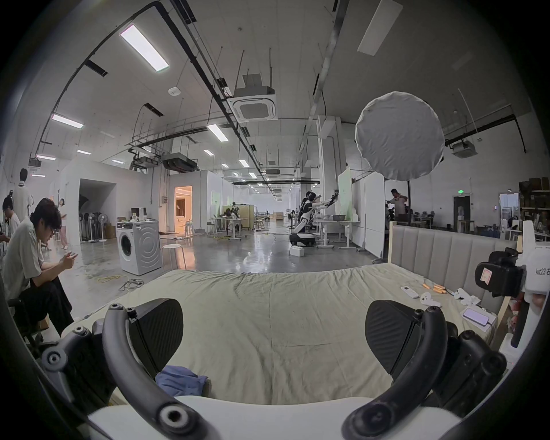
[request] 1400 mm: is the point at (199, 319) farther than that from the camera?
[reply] No.
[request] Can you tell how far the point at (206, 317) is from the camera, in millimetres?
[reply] 617 mm.
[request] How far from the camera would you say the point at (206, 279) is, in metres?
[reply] 1.071 m.
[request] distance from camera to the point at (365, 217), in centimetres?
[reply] 344.6 cm.
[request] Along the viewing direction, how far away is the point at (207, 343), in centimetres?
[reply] 45.5 cm.
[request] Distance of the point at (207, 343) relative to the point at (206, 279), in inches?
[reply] 26.3 in.
